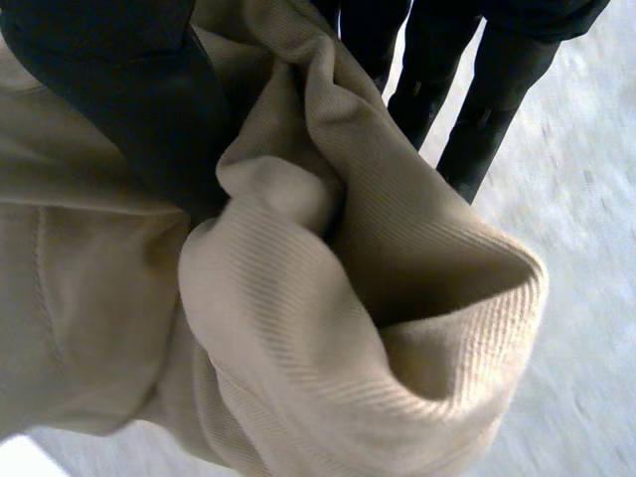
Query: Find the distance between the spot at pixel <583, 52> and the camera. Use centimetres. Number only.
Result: 66.5
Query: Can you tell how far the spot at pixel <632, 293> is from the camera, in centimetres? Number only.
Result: 62.1
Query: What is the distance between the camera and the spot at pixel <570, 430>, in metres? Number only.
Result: 0.574
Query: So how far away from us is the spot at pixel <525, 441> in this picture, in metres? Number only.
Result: 0.560
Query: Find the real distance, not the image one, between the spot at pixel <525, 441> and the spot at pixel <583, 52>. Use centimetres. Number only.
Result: 64.1
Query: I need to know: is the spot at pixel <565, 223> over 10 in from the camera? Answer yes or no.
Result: yes
